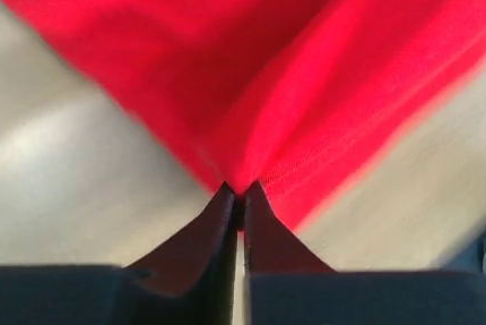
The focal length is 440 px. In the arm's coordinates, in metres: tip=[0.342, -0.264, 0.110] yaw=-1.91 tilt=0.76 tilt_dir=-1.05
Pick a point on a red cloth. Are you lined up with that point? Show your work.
Red cloth: at (272, 7)
Where the gripper would land if lowered vertically: (156, 124)
Error right in the image ≈ 0.066 m
Error up in the image ≈ 0.053 m
Image right, in the arm's axes = (cos(yaw), sin(yaw)) = (cos(-1.91), sin(-1.91)) = (-0.333, -0.943)
Image up, in the arm's axes = (-sin(yaw), cos(yaw)) = (0.943, -0.333)
Move = error right × image right + error up × image up = 0.066 × (-0.333, -0.943) + 0.053 × (0.943, -0.333) = (0.028, -0.080) m
Target = tip + move = (0.342, -0.264) + (0.028, -0.080) = (0.370, -0.344) m
Length of the move = √(0.028² + (-0.080)²) = 0.085 m
Lined up (within 0.02 m)? 0.085 ≥ 0.02, so no
